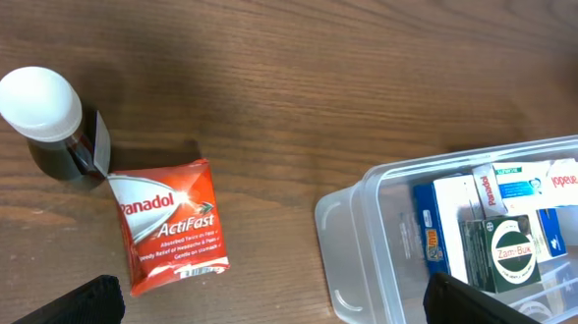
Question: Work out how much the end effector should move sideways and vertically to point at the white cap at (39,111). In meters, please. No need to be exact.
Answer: left 0.10 metres and up 0.04 metres

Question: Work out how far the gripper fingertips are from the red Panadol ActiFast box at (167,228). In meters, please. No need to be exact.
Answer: ~0.13 metres

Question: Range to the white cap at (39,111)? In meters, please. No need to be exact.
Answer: ~0.14 metres

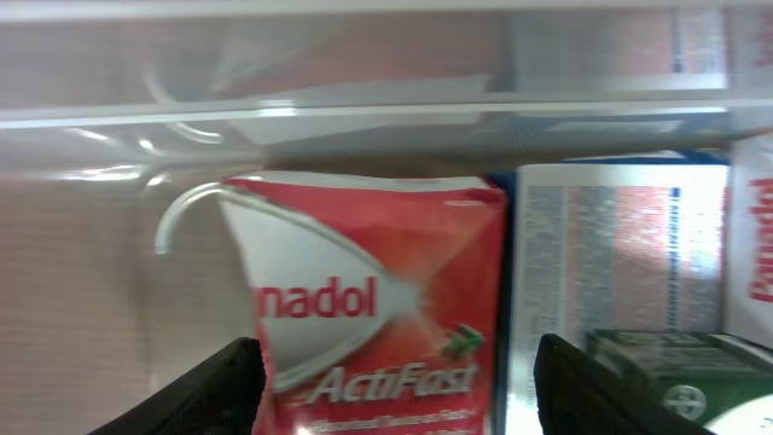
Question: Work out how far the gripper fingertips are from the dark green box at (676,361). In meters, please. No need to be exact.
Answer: ~0.06 metres

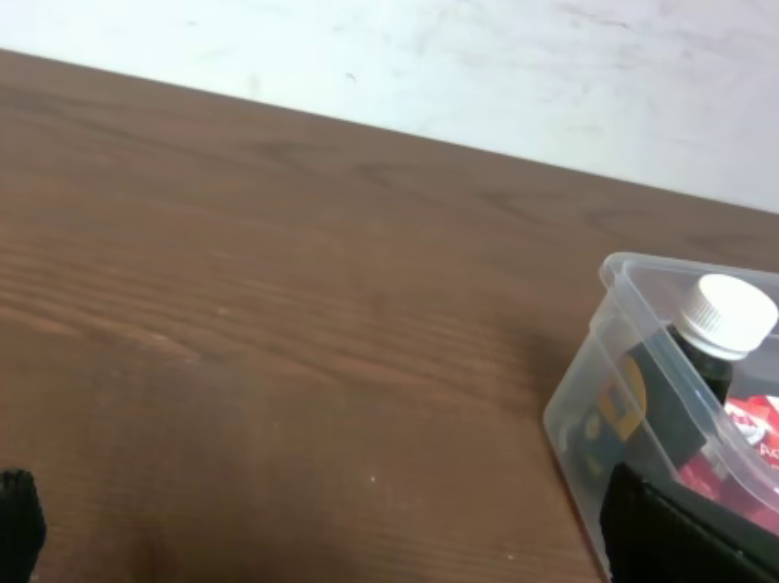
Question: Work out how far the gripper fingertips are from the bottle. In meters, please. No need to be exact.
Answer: ~0.21 metres

